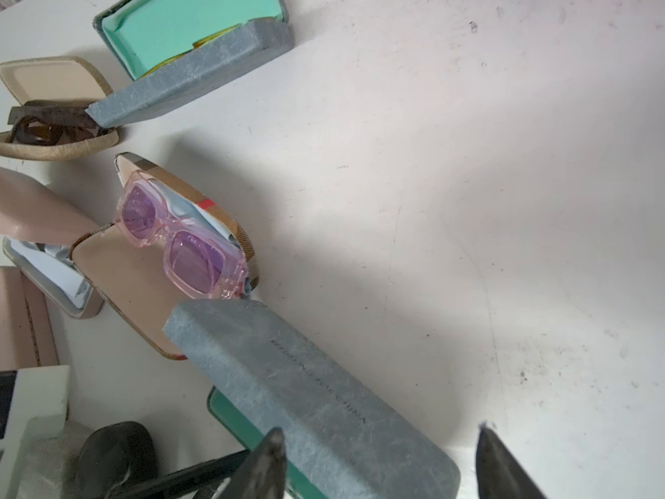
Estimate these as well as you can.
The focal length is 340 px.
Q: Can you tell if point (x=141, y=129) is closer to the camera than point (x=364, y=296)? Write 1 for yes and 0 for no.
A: 0
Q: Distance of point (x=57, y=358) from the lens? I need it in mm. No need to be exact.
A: 357
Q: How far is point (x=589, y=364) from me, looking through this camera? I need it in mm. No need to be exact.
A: 171
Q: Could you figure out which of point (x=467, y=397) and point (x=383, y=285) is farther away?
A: point (x=383, y=285)
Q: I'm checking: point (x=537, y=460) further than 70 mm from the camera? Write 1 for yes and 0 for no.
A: 1
